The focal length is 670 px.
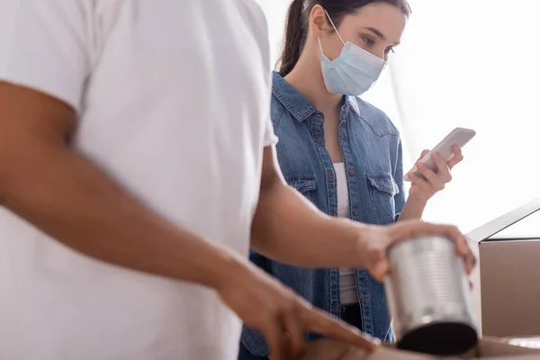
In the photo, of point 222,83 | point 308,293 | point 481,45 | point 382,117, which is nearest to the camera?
point 222,83

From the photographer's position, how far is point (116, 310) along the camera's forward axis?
0.69 meters

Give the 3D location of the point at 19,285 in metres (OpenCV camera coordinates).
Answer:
(-0.25, 0.11, 0.68)

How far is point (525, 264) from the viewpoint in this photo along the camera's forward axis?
1.74m

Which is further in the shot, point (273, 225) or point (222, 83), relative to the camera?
point (273, 225)

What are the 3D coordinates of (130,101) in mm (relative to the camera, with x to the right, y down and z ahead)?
(-143, -81, 690)

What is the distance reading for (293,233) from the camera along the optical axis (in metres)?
0.90

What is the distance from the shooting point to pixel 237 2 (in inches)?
33.8

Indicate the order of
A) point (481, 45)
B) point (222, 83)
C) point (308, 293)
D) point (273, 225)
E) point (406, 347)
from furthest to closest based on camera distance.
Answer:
point (481, 45) → point (308, 293) → point (273, 225) → point (222, 83) → point (406, 347)

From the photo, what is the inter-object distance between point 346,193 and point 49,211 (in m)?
1.03

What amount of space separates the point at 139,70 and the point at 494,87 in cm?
225

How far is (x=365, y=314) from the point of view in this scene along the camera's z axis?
4.92ft

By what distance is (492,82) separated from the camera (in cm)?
268

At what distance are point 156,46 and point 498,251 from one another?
1289 millimetres

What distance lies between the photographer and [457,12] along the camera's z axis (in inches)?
105

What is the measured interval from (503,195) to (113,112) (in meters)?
2.33

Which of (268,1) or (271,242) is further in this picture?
(268,1)

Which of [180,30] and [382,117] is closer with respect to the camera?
[180,30]

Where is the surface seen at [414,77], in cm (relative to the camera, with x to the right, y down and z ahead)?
(60, -42, 276)

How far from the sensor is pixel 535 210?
1845mm

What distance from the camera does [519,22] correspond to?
263 centimetres

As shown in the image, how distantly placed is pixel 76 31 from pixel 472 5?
230 cm

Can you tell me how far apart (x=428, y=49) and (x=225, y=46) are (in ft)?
6.90
